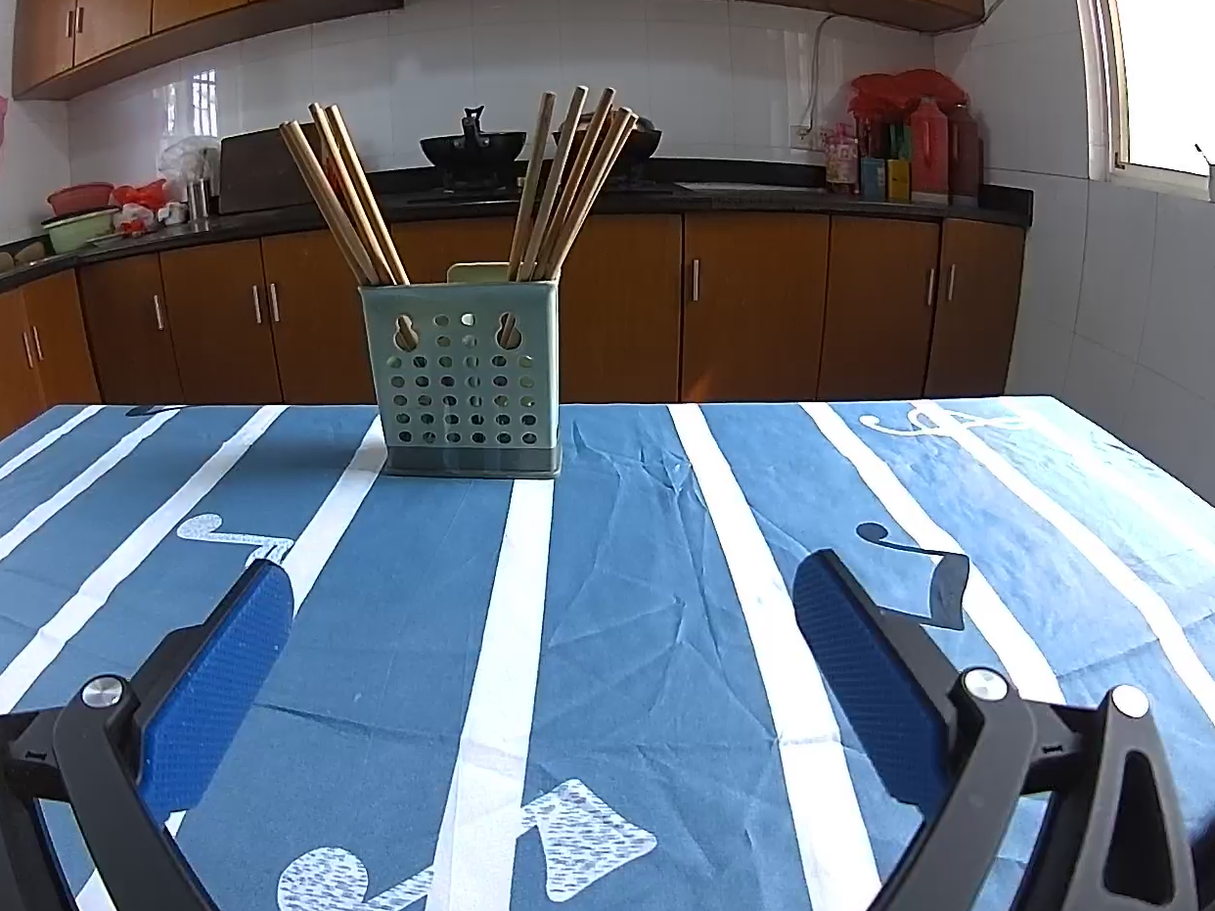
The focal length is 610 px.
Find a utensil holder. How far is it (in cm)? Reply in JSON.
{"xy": [467, 402], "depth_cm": 41.3}
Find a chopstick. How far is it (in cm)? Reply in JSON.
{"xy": [526, 204], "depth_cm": 34.8}
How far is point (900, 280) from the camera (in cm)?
148.7
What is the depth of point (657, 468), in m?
0.436
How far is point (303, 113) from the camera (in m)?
1.897
